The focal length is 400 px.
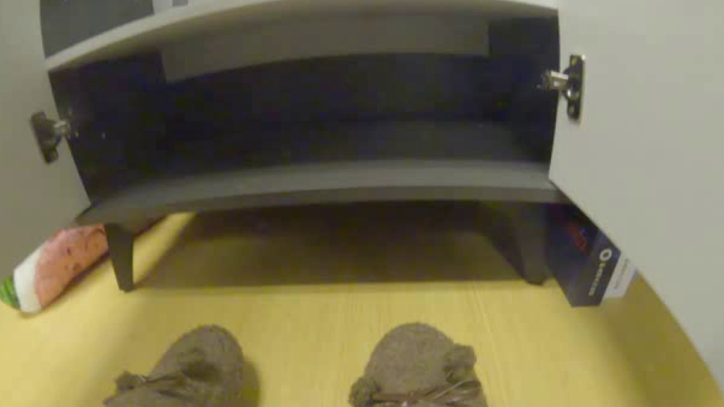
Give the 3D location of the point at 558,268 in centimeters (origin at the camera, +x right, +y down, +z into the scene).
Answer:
(21.0, 6.6, 36.8)

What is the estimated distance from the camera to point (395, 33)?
1.823 ft

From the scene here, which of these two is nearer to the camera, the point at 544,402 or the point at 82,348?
the point at 544,402

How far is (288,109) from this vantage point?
610 millimetres

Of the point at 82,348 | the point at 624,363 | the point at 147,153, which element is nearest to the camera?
the point at 624,363

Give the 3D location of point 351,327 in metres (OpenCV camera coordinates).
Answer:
(-0.009, 0.125, 0.328)

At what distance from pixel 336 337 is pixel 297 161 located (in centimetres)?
21.7

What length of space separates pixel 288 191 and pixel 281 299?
126mm

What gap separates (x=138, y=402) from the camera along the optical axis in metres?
0.169

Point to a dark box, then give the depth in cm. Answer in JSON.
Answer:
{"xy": [591, 264], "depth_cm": 31.0}

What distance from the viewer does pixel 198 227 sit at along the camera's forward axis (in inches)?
21.23

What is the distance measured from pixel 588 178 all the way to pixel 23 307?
2.078ft

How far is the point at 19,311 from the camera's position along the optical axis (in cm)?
35.9

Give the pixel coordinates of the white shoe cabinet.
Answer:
(303, 12)

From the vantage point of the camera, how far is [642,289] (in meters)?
0.350

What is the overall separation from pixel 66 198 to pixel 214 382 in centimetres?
25.6

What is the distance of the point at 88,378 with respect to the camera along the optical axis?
10.40 inches

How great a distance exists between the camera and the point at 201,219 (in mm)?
566

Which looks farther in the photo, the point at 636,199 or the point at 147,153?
the point at 147,153
